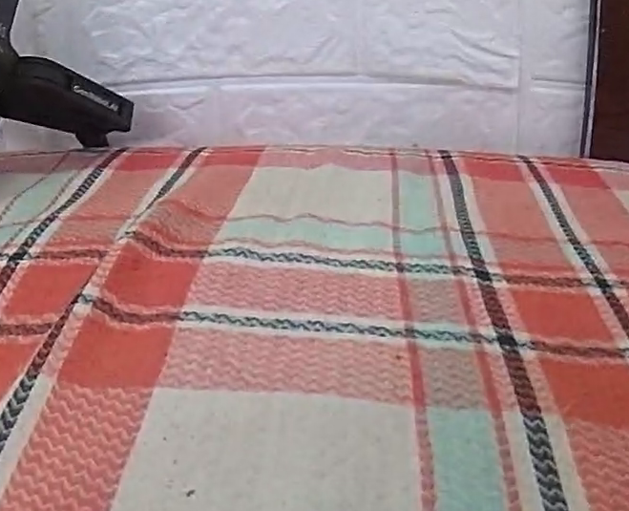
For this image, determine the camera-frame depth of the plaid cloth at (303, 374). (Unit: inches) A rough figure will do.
8 inches
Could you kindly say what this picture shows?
It shows a surface covered with a colourful checked cloth in front of a white brick-textured wall, with a black object at the upper left.
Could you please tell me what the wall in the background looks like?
White, with a raised brick pattern
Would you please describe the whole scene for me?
A red, cream and pale green plaid cloth with dark stripes covers the surface in the foreground. Behind it is a white wall with a brick-like texture, and a dark brown vertical piece stands at the right edge. A black object, which may be part of the gripper, reaches in at the upper left.
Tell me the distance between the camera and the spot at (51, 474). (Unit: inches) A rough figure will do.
7 inches
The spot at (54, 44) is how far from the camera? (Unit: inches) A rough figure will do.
18 inches
